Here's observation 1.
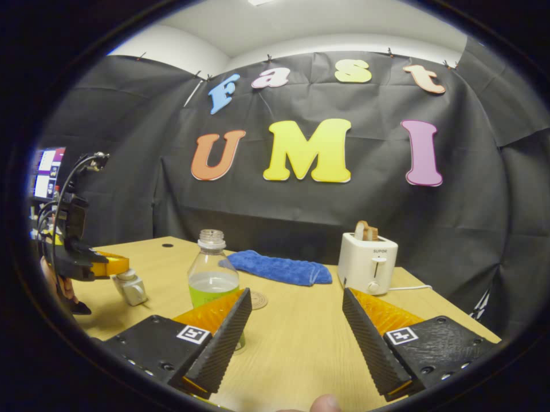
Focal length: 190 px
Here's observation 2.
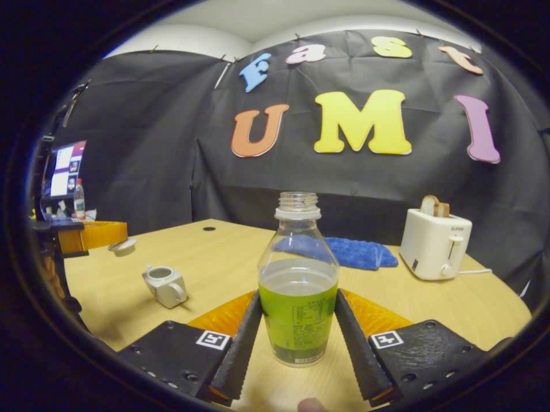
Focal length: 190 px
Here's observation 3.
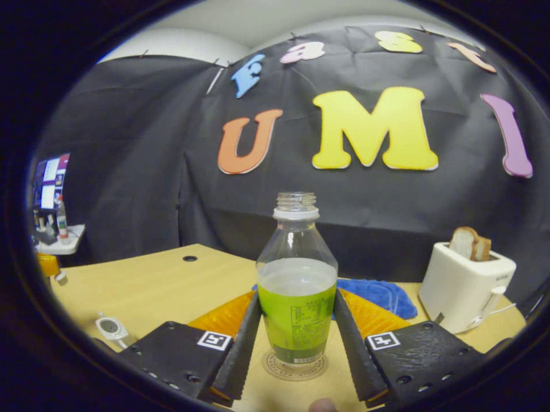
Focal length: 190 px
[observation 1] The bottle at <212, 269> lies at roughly 18.4 cm from the camera.
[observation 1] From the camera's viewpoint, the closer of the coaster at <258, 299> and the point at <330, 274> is the coaster at <258, 299>.
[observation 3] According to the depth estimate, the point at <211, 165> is 81.9 cm from the camera.
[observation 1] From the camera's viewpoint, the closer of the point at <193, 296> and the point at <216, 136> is the point at <193, 296>.
